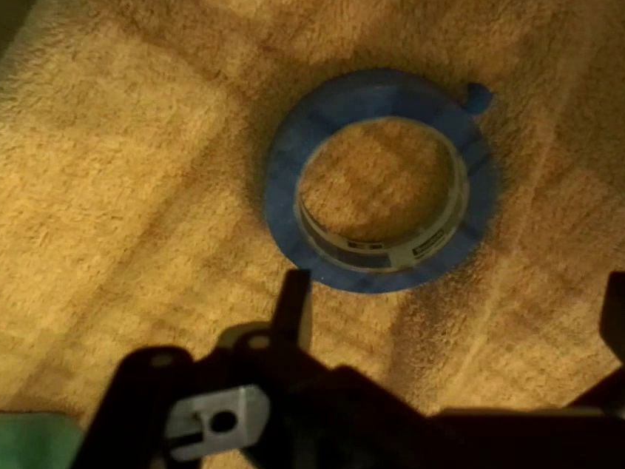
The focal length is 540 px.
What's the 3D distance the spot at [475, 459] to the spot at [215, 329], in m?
Approximately 0.26 m.

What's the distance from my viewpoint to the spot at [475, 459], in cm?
Approximately 7 cm.

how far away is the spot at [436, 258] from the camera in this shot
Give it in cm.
Approximately 27 cm.

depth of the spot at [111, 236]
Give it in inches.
Approximately 11 in.

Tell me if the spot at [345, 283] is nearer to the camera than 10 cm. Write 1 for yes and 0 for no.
0

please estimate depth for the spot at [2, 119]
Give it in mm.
Approximately 249 mm.

